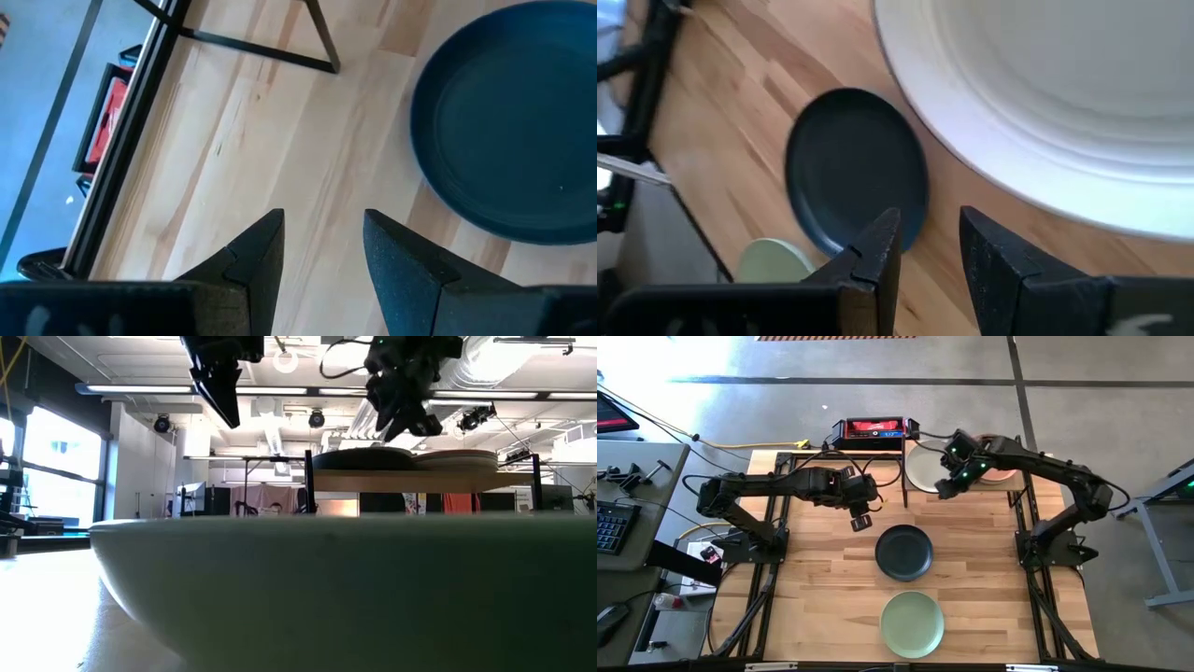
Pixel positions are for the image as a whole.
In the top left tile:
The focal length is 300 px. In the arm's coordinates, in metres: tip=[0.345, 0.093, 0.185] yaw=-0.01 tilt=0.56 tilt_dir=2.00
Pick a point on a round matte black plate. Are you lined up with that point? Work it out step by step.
Round matte black plate: at (522, 121)
Spot straight below the gripper: (363, 218)
Offset right in the picture ≈ 0.141 m
Offset up in the picture ≈ 0.083 m
Picture right, in the arm's axes = (cos(yaw), sin(yaw)) = (cos(-0.01), sin(-0.01)) = (1.000, -0.010)
Picture up, in the arm's axes = (-sin(yaw), cos(yaw)) = (0.010, 1.000)
Move = offset right · picture right + offset up · picture up = 0.141 · (1.000, -0.010) + 0.083 · (0.010, 1.000) = (0.142, 0.082) m
New position = tip + move = (0.345, 0.093) + (0.142, 0.082) = (0.487, 0.175) m
Length of the move = √(0.142² + 0.082²) = 0.164 m
Lined up (within 0.02 m)? 0.164 ≥ 0.02, so no
